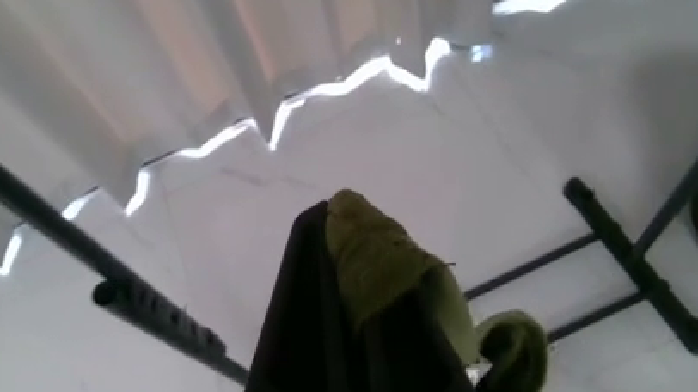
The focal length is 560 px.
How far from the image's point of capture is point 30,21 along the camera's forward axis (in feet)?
3.363

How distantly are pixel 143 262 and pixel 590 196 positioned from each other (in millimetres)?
1011

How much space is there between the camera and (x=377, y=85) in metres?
1.466

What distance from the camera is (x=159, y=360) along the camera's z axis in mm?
1186

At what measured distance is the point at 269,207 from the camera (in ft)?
4.412

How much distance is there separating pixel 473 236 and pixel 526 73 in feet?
1.471

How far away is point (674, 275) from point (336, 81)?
860 mm

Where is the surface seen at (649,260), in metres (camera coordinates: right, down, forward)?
(0.580, 0.129, 1.145)

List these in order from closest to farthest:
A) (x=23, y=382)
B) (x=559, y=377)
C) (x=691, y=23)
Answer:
1. (x=559, y=377)
2. (x=23, y=382)
3. (x=691, y=23)

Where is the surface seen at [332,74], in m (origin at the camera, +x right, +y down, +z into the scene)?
(-0.045, -0.303, 1.438)

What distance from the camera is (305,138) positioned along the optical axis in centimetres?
142.3

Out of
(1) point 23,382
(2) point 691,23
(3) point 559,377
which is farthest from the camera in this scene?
(2) point 691,23

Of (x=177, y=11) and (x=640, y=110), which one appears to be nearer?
(x=177, y=11)

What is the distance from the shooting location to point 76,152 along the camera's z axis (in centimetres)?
121.8

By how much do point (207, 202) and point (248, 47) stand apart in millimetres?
389

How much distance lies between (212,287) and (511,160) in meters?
0.737

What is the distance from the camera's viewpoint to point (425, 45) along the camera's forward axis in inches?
54.41

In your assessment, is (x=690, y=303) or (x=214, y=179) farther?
(x=214, y=179)

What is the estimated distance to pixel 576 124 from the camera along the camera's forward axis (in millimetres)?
1319

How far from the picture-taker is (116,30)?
43.20 inches

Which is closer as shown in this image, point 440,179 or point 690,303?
point 690,303

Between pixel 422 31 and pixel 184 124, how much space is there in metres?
0.606

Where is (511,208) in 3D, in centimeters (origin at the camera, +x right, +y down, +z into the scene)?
(34.5, 3.1, 124.6)
